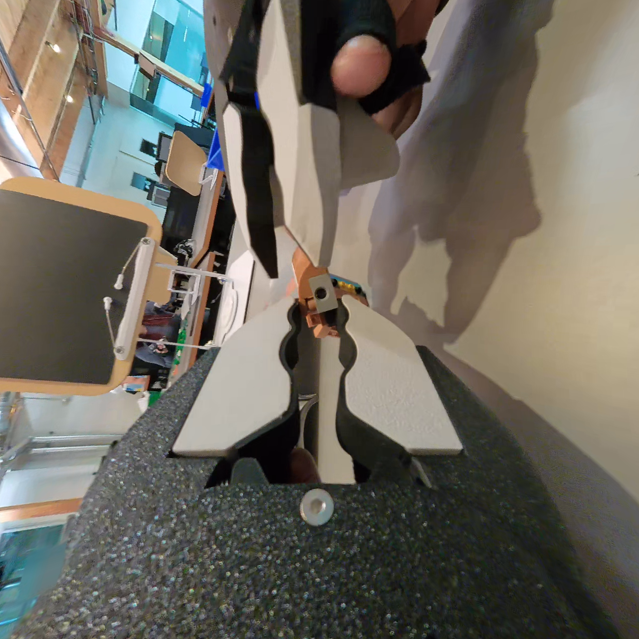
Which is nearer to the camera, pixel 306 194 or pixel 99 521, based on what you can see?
pixel 99 521

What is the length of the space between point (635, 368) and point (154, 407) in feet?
0.50

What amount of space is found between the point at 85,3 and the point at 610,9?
8.19 meters

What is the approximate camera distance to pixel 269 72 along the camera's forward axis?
0.10m

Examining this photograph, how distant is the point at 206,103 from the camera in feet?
14.53

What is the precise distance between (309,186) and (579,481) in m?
0.14

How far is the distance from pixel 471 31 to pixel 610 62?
0.10 metres

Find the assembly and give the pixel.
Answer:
(304, 276)

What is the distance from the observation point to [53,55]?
15.443 ft

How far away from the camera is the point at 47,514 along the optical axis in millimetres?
4641

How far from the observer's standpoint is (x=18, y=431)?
4.88 meters

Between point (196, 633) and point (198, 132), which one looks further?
point (198, 132)

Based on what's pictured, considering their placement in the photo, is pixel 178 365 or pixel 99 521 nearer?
pixel 99 521

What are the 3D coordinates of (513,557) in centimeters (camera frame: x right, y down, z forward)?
(3.1, 3.8, 4.4)

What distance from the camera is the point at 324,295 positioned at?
124 mm

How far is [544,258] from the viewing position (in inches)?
4.77

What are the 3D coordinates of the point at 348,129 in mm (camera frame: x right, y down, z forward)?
(12, -79, 113)

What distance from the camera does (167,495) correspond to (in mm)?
55
